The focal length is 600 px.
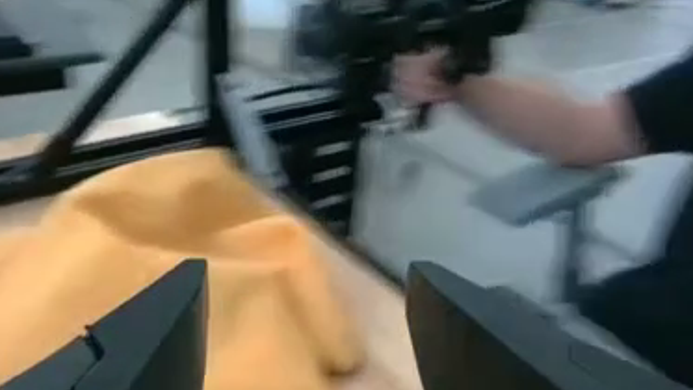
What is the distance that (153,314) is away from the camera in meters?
0.08

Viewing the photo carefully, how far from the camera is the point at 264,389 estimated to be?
1.271 feet

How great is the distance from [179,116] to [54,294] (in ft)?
1.43

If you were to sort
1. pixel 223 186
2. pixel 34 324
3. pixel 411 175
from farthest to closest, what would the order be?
1. pixel 411 175
2. pixel 223 186
3. pixel 34 324

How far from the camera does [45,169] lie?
61.9 centimetres

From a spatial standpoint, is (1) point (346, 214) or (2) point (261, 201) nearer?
(2) point (261, 201)

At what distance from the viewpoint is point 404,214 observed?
2480mm

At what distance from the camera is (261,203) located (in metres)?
0.62

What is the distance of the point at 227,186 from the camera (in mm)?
574

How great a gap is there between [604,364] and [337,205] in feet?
2.75

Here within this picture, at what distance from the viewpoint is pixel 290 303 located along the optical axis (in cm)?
44.5

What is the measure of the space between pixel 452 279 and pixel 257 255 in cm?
42.1

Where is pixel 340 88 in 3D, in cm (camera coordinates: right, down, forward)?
(-1.1, -15.5, 88.0)

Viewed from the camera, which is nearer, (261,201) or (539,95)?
(261,201)

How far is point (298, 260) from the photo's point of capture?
48.3 centimetres

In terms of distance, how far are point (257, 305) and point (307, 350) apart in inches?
1.81

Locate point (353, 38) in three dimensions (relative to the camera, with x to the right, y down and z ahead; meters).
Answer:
(0.008, -0.218, 0.842)

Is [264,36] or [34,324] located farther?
[264,36]

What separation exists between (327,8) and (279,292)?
22.25 inches

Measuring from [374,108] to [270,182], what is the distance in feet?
0.84

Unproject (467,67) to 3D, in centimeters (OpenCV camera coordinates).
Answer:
(14.3, -15.5, 75.7)

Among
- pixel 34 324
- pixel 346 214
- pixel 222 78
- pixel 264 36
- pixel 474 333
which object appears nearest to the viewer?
pixel 474 333

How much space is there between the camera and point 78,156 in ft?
2.15
